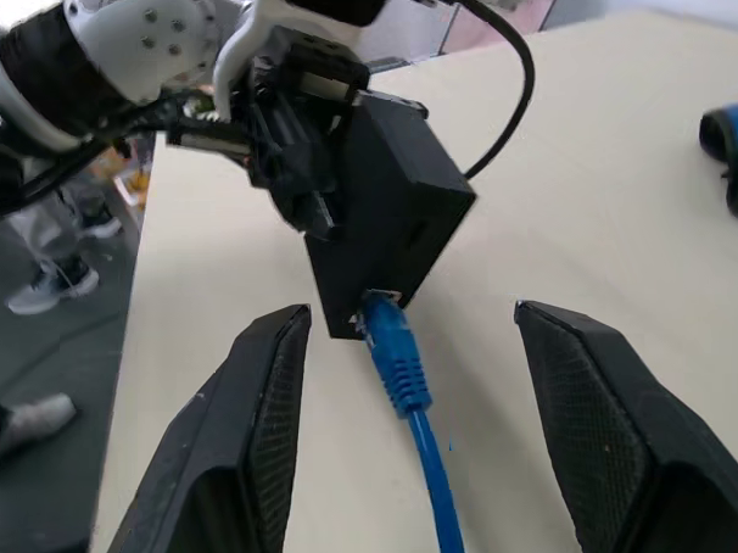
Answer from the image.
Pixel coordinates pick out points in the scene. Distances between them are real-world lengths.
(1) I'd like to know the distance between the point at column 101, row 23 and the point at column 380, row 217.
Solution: about 17.5 cm
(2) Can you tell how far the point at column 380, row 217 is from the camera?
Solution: about 12.3 cm
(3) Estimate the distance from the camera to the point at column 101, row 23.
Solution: about 20.7 cm
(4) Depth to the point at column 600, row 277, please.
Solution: about 29.0 cm
